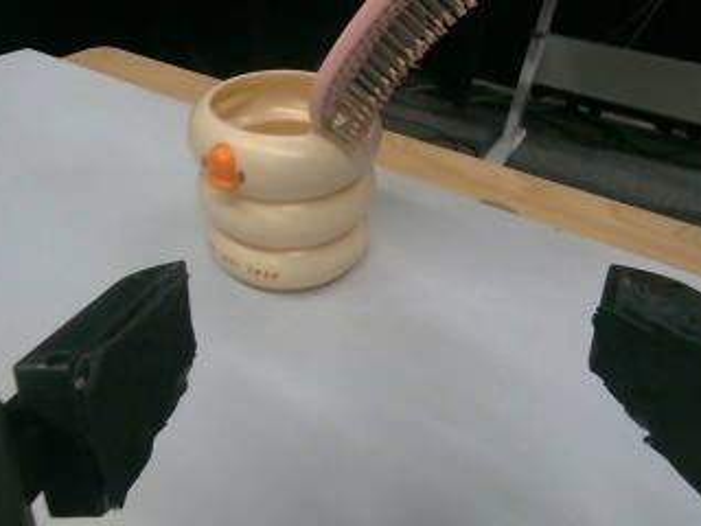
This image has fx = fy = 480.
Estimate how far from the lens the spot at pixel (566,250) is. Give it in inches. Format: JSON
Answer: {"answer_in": 12.7}
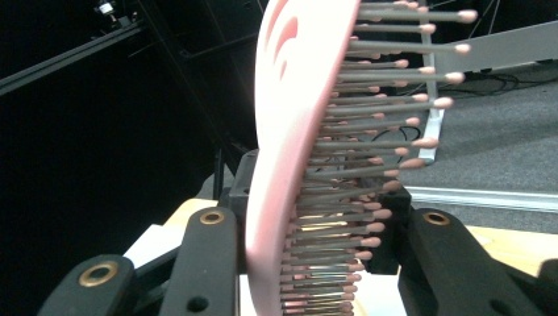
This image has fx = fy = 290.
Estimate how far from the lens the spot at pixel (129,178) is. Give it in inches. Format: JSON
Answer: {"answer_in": 47.2}
